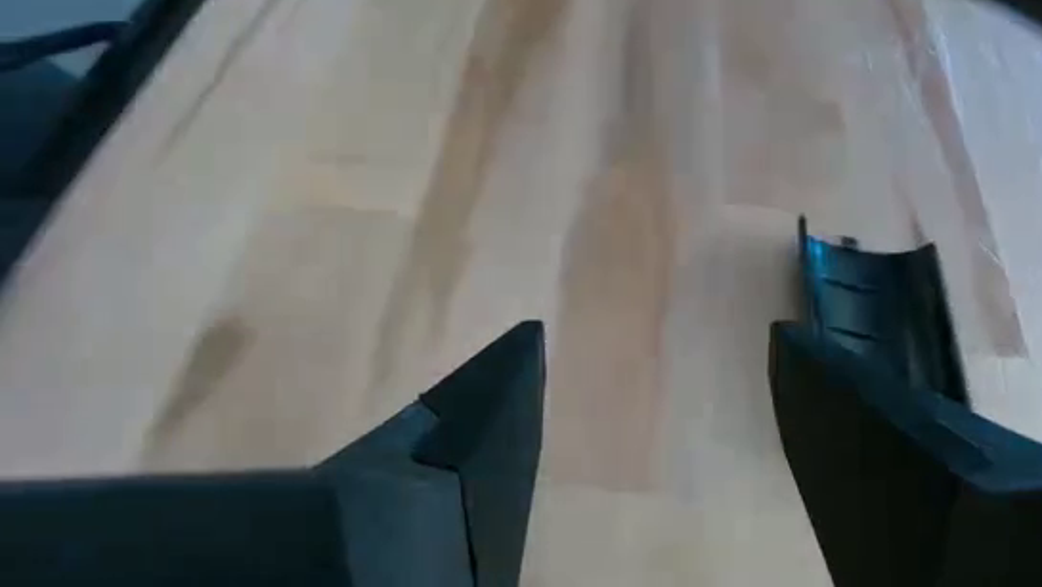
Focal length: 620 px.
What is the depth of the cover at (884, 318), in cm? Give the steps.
Real span ≈ 4.0 cm
Endpoints: (806, 315), (949, 322)
Span in the image = √((949 − 806)² + (322 − 315)²) = 143 px
Depth = focal length × real span / span in the image = 620 × 4.0 / 143 = 17.3 cm
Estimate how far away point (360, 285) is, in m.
0.164
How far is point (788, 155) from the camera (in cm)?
20.3
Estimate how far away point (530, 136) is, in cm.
19.8
